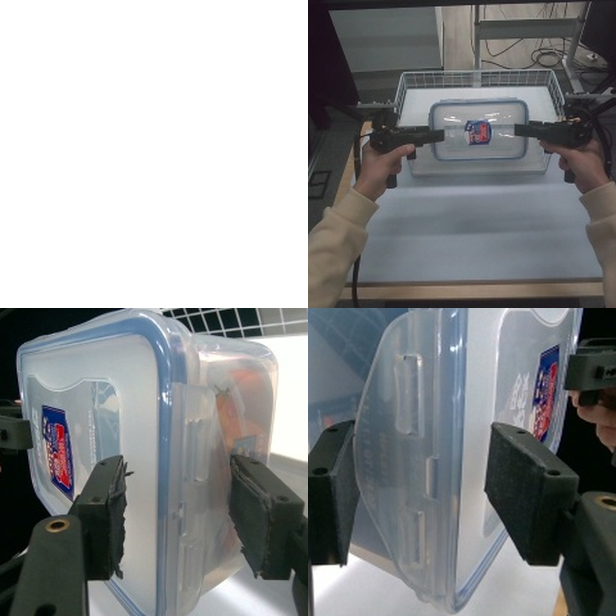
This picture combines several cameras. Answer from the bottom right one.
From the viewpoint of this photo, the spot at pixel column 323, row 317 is 11.2 cm away.
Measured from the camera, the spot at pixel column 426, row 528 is 11.6 cm away.
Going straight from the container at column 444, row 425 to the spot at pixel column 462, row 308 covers 3.3 cm.
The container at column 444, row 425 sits 9.9 cm from the camera.
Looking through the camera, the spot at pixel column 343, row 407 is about 12.6 cm away.
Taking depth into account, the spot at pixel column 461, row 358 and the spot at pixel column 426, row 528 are 5.9 cm apart.
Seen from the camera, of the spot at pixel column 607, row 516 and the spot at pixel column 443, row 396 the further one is the spot at pixel column 443, row 396.
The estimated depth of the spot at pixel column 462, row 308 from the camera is 9.2 cm.
